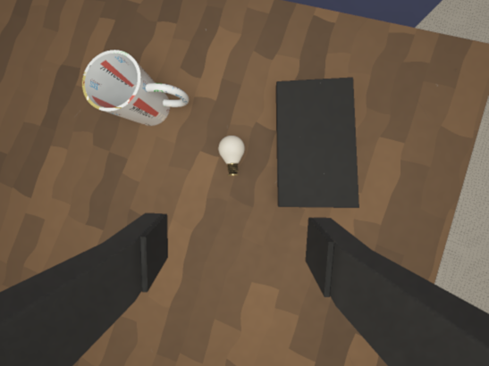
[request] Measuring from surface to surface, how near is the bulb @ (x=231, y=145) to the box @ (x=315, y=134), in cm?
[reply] 4.6
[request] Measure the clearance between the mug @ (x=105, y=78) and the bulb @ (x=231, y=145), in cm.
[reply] 7.0
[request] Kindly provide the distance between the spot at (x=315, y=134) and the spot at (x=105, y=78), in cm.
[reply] 28.9
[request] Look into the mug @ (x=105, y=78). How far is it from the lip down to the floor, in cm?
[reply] 8.7
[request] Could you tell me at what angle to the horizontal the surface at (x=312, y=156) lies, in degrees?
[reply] 0
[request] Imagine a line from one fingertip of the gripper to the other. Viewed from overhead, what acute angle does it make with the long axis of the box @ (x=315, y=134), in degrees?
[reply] 88
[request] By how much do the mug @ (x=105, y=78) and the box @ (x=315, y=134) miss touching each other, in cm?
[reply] 12.2
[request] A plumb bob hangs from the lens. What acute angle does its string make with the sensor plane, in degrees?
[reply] 85
